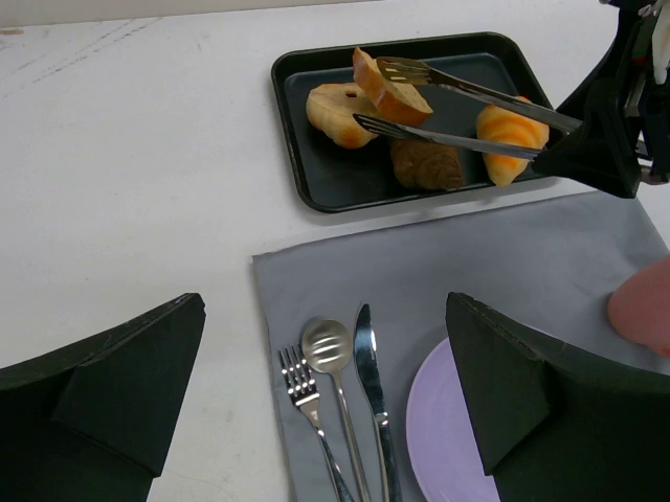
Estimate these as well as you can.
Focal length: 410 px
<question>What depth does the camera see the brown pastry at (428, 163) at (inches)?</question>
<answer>16.7 inches</answer>
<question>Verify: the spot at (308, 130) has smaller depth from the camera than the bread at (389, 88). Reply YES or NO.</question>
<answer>NO</answer>
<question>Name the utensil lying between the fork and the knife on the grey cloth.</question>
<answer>a spoon</answer>
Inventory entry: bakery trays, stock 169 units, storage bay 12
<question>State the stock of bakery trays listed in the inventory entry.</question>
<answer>169 units</answer>
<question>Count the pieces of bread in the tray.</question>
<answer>four pieces</answer>
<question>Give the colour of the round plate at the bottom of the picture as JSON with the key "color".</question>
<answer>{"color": "light purple"}</answer>
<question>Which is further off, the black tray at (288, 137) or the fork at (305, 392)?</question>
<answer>the black tray</answer>
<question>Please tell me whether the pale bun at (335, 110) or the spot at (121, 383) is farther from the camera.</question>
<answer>the pale bun at (335, 110)</answer>
